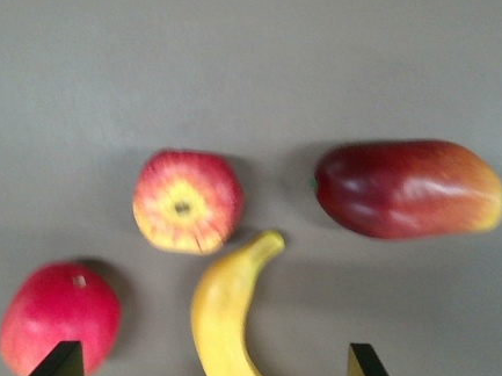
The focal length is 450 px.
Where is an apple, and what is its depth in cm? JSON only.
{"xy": [187, 201], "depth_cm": 26.9}
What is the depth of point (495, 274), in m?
0.328
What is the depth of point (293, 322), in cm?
33.9
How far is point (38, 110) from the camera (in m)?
0.326
